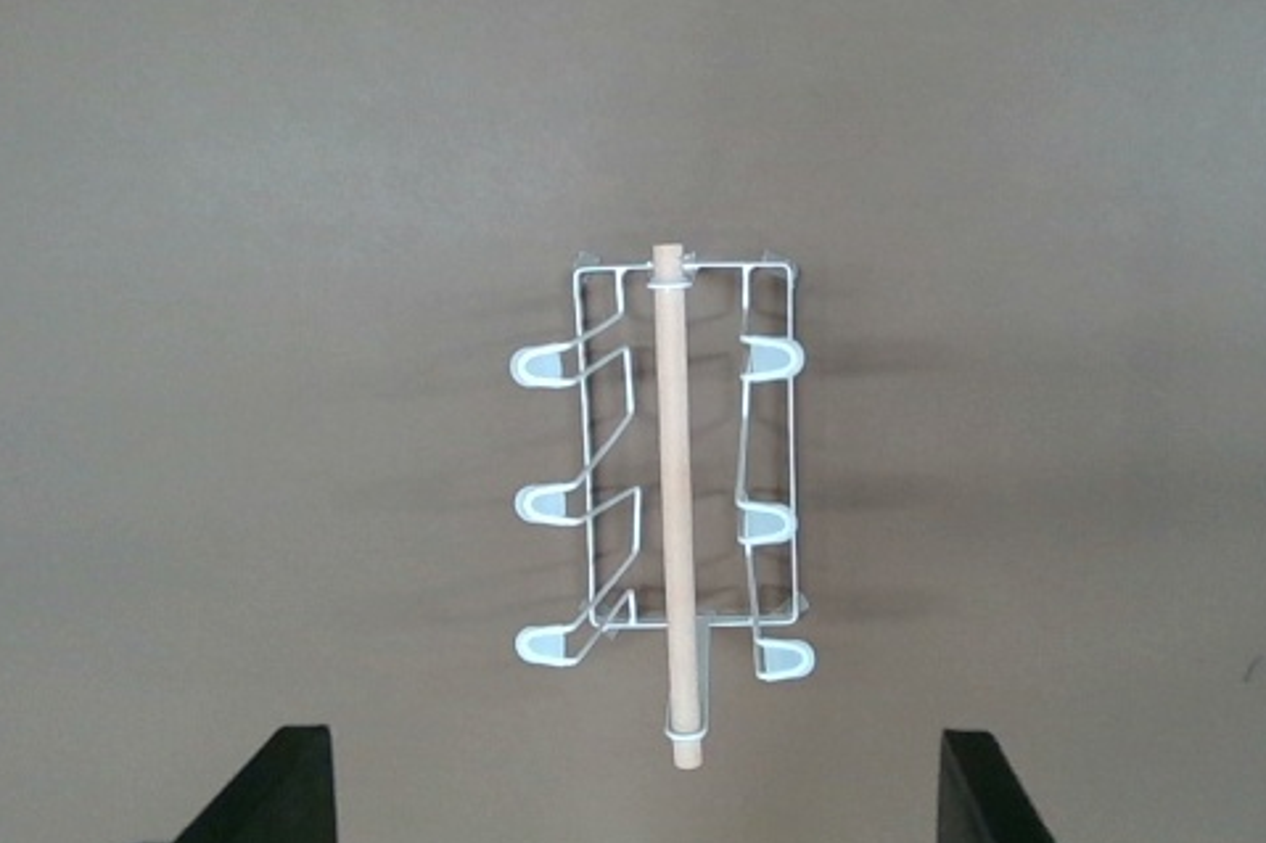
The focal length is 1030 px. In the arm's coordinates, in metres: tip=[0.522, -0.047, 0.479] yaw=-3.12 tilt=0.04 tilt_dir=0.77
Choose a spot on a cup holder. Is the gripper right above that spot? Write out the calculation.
Cup holder: at (670, 513)
Spot straight below the gripper: (710, 412)
Error right in the picture: about -0.015 m
Error up in the picture: about -0.025 m
Picture right, in the arm's axes = (cos(yaw), sin(yaw)) = (cos(-3.12), sin(-3.12)) = (-1.000, -0.022)
Picture up, in the arm's axes = (-sin(yaw), cos(yaw)) = (0.022, -1.000)
Move = error right * picture right + error up * picture up = -0.015 * (-1.000, -0.022) + (-0.025) * (0.022, -1.000) = (0.014, 0.025) m
Target = tip + move = (0.522, -0.047) + (0.014, 0.025) = (0.536, -0.022) m
Length of the move = sqrt(0.014^2 + 0.025^2) = 0.029 m
Lined up (within 0.02 m)? 0.029 >= 0.02, so no
